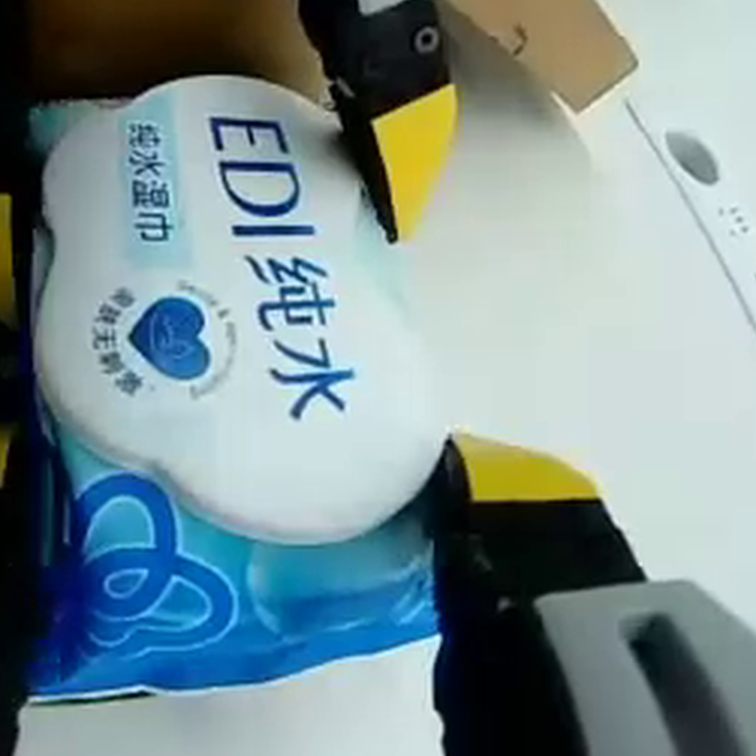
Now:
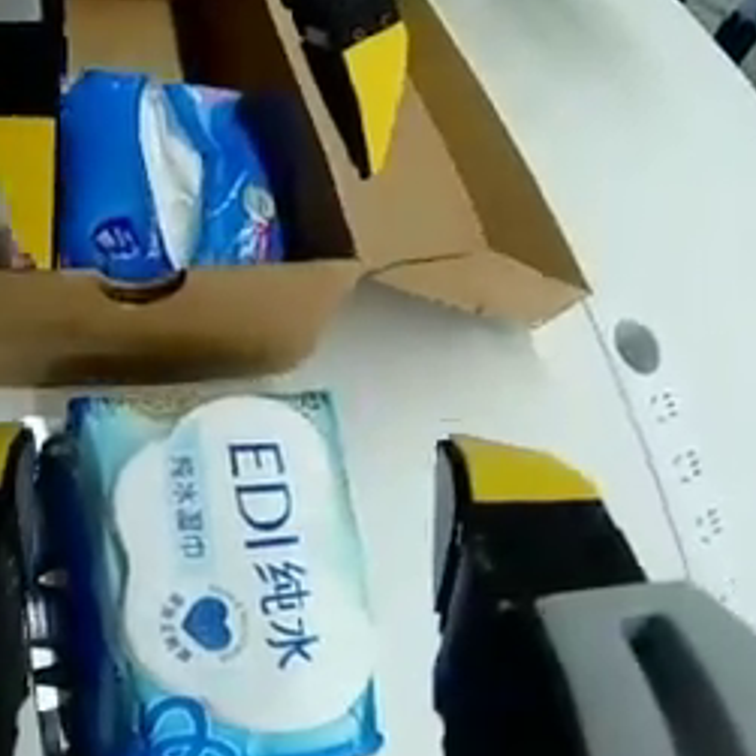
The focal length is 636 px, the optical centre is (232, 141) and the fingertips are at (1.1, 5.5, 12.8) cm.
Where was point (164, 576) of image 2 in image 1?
[106, 264]
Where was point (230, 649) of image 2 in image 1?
[208, 378]
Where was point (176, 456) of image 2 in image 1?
[137, 123]
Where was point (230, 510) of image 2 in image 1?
[211, 187]
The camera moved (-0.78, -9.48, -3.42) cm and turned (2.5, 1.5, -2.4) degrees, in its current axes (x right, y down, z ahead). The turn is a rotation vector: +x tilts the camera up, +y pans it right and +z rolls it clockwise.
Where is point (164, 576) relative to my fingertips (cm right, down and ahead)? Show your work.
In image 1: (106, 264)
Lens distortion: too large to triangulate
Depth by eye ~ 14.6 cm
Right of the camera ~ -1.9 cm
Down from the camera ~ 12.1 cm
Offset = (right, down, depth) - fingertips = (-1.9, 12.1, 14.6) - (1.1, 5.5, 12.8) = (-3.0, 6.6, 1.8) cm
Between the fingers? no
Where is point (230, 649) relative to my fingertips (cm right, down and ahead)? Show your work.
In image 1: (208, 378)
Lens distortion: too large to triangulate
Depth by eye ~ 13.3 cm
Right of the camera ~ -0.1 cm
Down from the camera ~ 13.9 cm
Offset = (right, down, depth) - fingertips = (-0.1, 13.9, 13.3) - (1.1, 5.5, 12.8) = (-1.2, 8.4, 0.5) cm
Between the fingers? no
